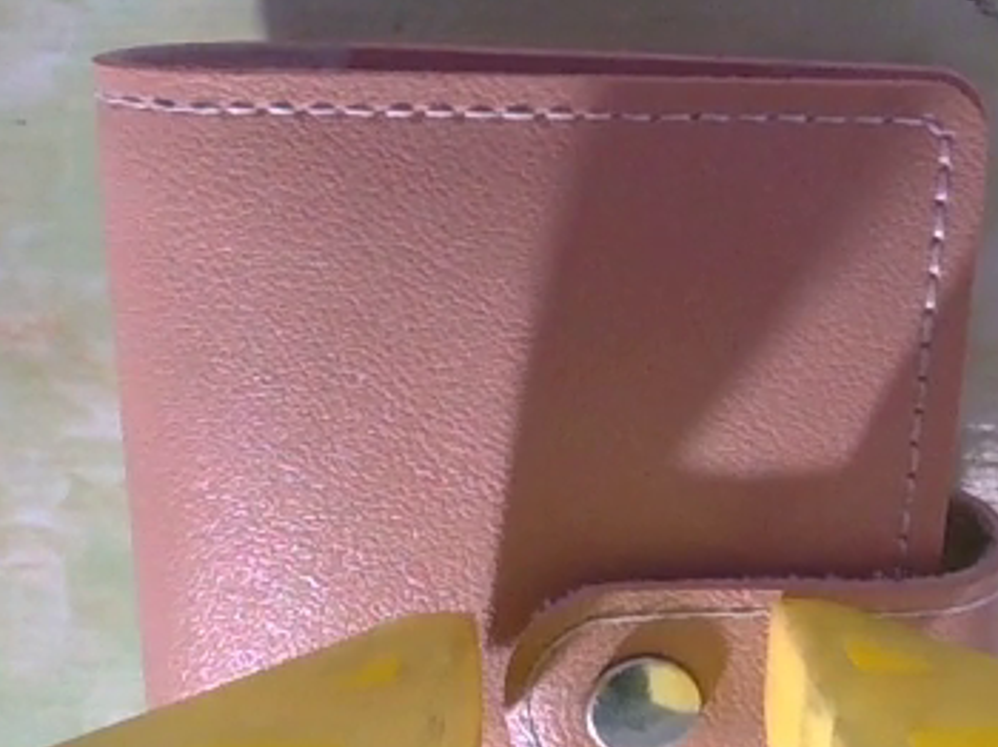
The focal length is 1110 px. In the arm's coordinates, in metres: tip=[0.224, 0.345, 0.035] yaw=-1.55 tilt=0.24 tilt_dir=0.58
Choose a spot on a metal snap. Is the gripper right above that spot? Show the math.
Metal snap: pixel (645, 702)
Spot straight below the gripper: (624, 661)
Error right in the image ≈ 0.002 m
Error up in the image ≈ -0.003 m
Image right, in the arm's axes = (cos(yaw), sin(yaw)) = (cos(-1.55), sin(-1.55)) = (0.021, -1.000)
Image up, in the arm's axes = (-sin(yaw), cos(yaw)) = (1.000, 0.021)
Move = error right · image right + error up · image up = 0.002 · (0.021, -1.000) + (-0.003) · (1.000, 0.021) = (-0.003, -0.002) m
New position = tip + move = (0.224, 0.345) + (-0.003, -0.002) = (0.221, 0.343) m
Length of the move = √((-0.003)² + (-0.002)²) = 0.004 m
Lined up (within 0.02 m)? 0.004 < 0.02, so yes
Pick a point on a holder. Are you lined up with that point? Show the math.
Holder: pixel (540, 340)
Spot straight below the gripper: (624, 661)
Error right in the image ≈ -0.005 m
Error up in the image ≈ 0.028 m
Image right, in the arm's axes = (cos(yaw), sin(yaw)) = (cos(-1.55), sin(-1.55)) = (0.021, -1.000)
Image up, in the arm's axes = (-sin(yaw), cos(yaw)) = (1.000, 0.021)
Move = error right · image right + error up · image up = -0.005 · (0.021, -1.000) + 0.028 · (1.000, 0.021) = (0.028, 0.006) m
New position = tip + move = (0.224, 0.345) + (0.028, 0.006) = (0.252, 0.351) m
Length of the move = √(0.028² + 0.006²) = 0.029 m
Lined up (within 0.02 m)? 0.029 ≥ 0.02, so no
